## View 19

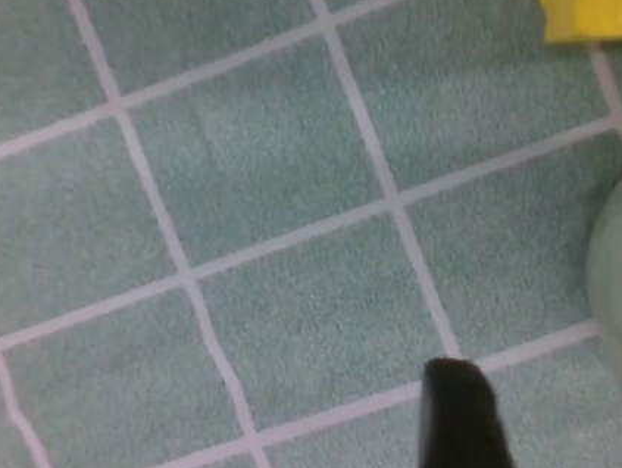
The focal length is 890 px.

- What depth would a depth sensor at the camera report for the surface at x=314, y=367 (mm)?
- Roughly 206 mm.
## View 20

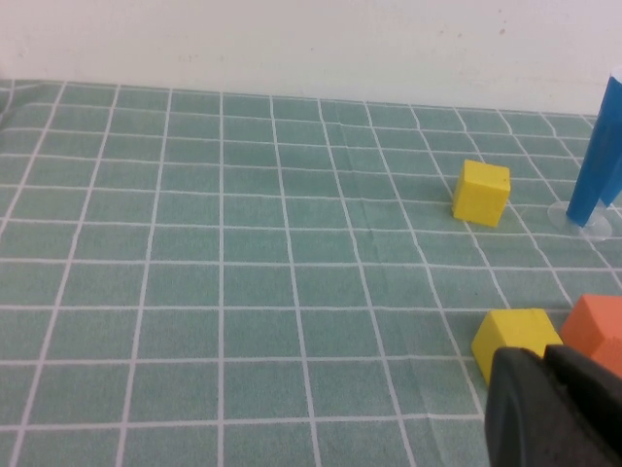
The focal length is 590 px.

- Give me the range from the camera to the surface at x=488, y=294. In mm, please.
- Roughly 418 mm.
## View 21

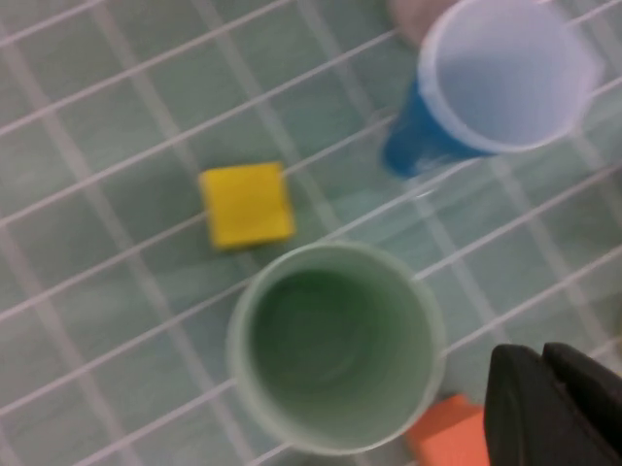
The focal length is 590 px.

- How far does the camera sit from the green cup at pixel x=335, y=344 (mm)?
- Roughly 308 mm.
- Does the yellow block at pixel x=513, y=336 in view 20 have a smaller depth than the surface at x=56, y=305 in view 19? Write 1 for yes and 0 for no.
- 0
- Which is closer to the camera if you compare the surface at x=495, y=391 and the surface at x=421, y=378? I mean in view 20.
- The surface at x=495, y=391.
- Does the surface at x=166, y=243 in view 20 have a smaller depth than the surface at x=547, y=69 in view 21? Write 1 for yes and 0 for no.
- 0
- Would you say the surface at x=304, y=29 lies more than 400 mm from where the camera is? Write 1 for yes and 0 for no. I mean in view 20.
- 1
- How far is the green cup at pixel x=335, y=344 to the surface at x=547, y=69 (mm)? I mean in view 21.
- Roughly 167 mm.
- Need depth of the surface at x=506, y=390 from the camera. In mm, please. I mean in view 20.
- Roughly 102 mm.
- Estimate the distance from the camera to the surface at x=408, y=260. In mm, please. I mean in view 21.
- Roughly 321 mm.
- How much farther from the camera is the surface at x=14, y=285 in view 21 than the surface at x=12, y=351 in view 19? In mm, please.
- 83 mm.
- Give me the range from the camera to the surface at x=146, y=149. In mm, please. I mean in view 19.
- Roughly 202 mm.
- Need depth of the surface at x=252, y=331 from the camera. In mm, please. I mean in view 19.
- Roughly 206 mm.
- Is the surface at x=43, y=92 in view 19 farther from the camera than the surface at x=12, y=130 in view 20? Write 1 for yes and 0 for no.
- 0
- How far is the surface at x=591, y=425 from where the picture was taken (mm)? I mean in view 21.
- Roughly 85 mm.
